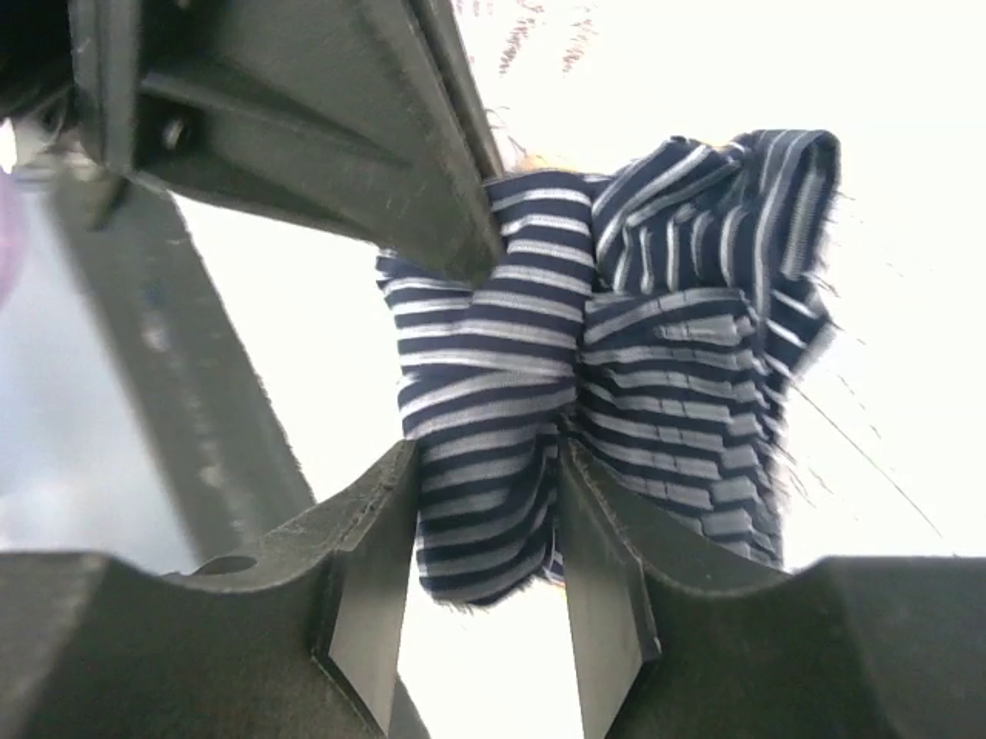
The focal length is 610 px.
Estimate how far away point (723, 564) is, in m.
0.07
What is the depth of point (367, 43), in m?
0.10
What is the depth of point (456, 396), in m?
0.14
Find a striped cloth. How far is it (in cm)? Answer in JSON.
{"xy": [649, 316], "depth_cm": 12.6}
